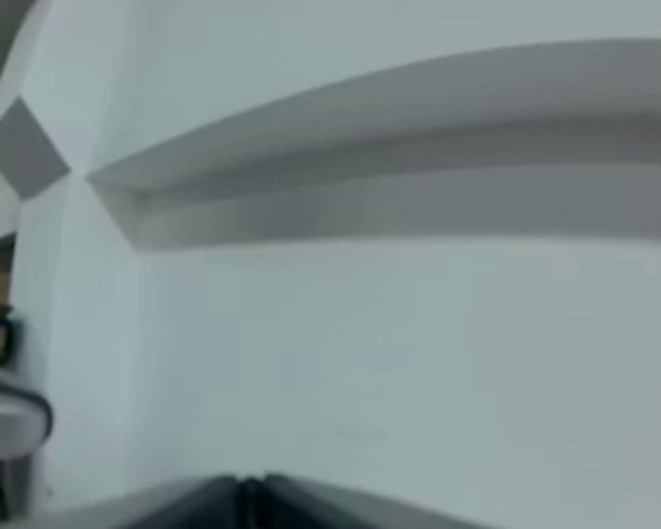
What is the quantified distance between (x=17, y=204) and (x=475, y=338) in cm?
152.1

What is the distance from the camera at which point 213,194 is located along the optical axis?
690mm

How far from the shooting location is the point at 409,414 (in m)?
0.463

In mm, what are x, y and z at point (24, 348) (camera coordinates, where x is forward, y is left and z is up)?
(643, 730, -191)

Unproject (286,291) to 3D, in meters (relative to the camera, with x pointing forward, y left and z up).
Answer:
(0.580, 0.070, -0.044)

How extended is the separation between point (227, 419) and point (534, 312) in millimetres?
515

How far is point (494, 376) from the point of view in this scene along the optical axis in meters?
0.427

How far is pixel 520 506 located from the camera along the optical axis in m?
0.378

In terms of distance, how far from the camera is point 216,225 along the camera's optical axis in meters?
0.674

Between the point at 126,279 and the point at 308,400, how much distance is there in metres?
0.533

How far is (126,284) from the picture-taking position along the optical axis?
750 millimetres

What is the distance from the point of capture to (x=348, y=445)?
19.30 inches

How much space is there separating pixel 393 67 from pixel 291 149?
0.259 metres

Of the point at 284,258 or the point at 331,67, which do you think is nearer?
the point at 331,67

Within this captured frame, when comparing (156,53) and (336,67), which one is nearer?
(336,67)

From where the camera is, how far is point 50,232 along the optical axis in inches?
25.42

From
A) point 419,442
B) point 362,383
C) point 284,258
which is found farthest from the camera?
point 284,258

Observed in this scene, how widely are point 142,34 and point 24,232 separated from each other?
1.995 feet

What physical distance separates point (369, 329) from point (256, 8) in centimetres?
51.3

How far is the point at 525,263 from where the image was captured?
0.434 m

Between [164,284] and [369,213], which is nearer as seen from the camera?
[369,213]

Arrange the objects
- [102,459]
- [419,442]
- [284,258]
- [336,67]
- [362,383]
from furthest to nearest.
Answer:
1. [102,459]
2. [284,258]
3. [362,383]
4. [419,442]
5. [336,67]

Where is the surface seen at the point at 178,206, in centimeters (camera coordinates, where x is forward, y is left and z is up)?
(73.6, 33.0, 13.4)
